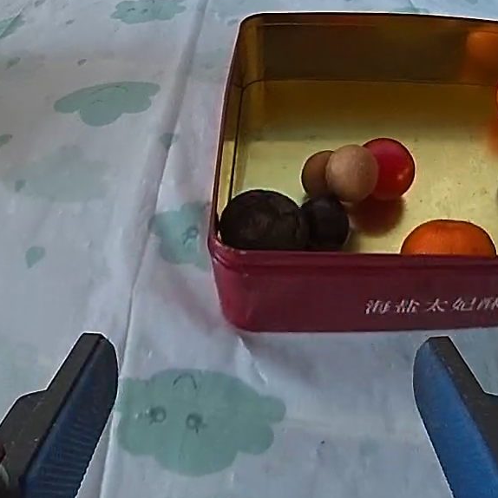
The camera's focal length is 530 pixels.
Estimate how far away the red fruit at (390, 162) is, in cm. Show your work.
Real size ≈ 3.0 cm
Edge pixels: (388, 138), (395, 199)
Apparent size = √((395 - 388)² + (199 - 138)²) = 61 px
Distance = focal length × real size / apparent size = 530 × 3.0 / 61 = 26.1 cm
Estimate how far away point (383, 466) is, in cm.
17.5
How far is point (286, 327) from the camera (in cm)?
21.2
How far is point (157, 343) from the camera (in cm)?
21.5
